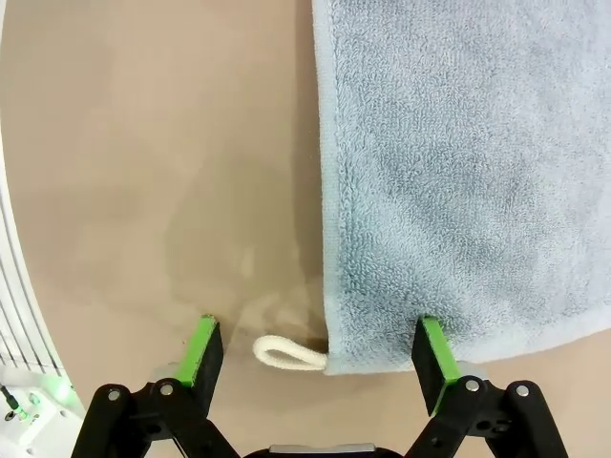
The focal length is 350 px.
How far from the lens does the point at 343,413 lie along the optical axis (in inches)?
6.21

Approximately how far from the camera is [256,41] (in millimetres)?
107

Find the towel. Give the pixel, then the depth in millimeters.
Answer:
(458, 172), 122 millimeters

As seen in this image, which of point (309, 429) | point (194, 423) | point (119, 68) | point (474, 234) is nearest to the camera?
point (194, 423)

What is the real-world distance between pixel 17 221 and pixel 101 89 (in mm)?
79

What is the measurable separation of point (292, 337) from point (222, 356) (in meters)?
0.030

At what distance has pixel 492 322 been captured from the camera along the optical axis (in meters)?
0.143

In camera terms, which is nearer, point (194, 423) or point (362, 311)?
point (194, 423)

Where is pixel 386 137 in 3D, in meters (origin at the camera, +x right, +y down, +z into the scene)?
(0.028, -0.034, 0.118)

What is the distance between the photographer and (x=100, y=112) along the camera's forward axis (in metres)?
0.112

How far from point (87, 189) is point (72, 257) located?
3.4cm

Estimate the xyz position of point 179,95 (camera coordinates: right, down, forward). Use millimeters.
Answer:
(-46, -50, 111)

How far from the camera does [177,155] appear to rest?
118mm

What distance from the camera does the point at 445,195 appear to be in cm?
12.4

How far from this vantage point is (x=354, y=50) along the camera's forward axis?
4.25 inches

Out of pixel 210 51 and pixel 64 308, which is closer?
pixel 210 51

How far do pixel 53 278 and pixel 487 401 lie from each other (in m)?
0.182

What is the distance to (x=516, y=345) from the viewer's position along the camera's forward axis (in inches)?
5.84
